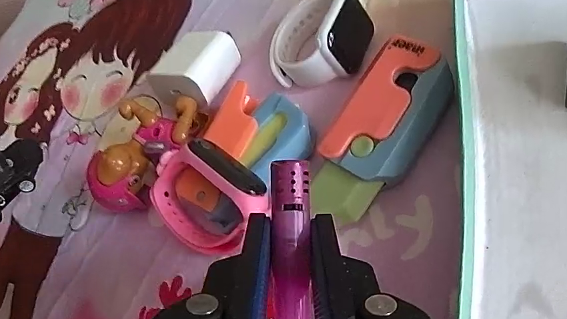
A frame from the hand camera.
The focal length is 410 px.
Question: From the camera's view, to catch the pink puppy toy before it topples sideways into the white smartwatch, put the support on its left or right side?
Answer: right

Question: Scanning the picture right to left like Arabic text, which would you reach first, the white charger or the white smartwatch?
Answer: the white smartwatch

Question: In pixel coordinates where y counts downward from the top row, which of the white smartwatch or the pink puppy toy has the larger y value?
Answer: the pink puppy toy

